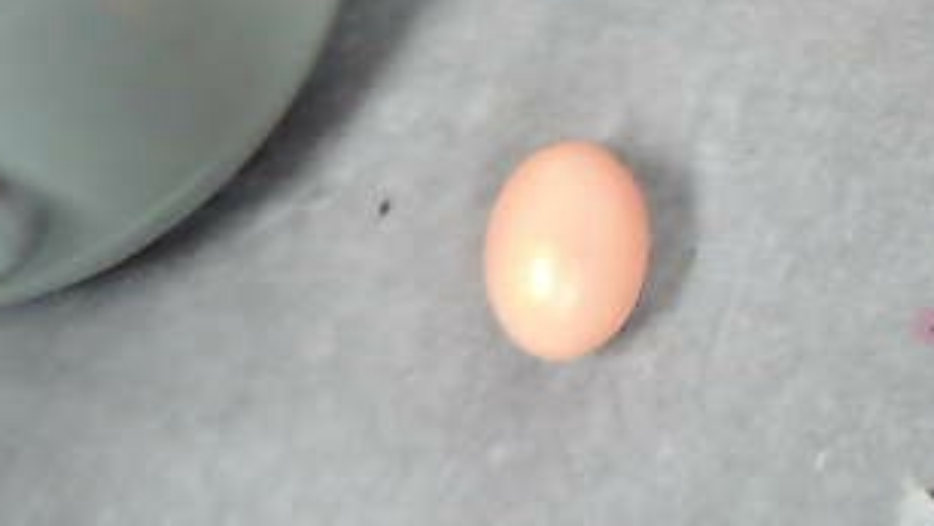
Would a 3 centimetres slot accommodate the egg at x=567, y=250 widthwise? no
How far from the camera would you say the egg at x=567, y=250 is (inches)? 13.5 inches
